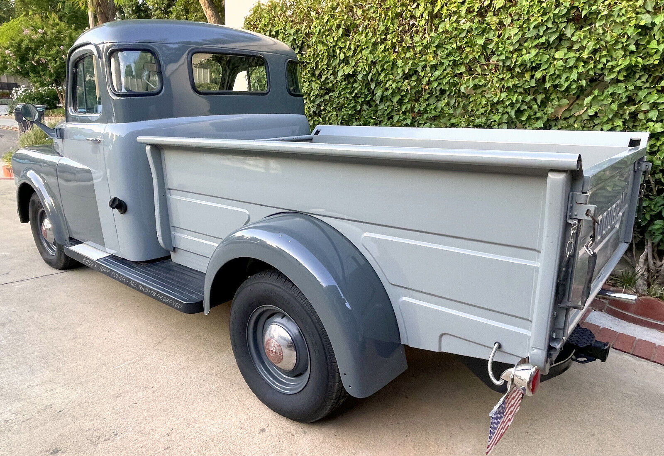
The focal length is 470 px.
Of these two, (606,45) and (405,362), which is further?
(606,45)

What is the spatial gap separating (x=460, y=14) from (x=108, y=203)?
319cm

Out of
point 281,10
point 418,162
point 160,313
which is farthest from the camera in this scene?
point 281,10

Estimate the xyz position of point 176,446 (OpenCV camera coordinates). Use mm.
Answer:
(-719, 1010, 2182)

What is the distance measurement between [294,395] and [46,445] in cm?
117

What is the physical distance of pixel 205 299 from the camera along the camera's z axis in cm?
250

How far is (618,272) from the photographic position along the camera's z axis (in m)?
3.65

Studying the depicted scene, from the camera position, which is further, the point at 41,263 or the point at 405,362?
the point at 41,263

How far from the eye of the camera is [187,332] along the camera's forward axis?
3.24 meters

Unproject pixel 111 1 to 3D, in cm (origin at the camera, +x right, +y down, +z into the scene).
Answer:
(-513, -527, 1095)

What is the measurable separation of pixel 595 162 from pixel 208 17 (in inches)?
331

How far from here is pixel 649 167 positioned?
263 cm

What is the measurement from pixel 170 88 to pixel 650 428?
3443mm

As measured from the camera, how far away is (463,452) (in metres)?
2.13

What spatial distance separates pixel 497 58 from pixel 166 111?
8.62 feet

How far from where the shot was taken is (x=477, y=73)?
161 inches

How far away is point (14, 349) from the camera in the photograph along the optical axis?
3.02 m

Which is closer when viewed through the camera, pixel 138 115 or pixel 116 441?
pixel 116 441

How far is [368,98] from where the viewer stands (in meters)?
5.04

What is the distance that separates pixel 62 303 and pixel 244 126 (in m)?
1.98

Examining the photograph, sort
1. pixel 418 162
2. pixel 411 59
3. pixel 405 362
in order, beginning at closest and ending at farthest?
pixel 418 162
pixel 405 362
pixel 411 59

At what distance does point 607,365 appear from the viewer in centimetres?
286

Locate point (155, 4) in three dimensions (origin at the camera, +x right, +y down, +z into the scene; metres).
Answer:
(-5.99, -7.56, 15.95)
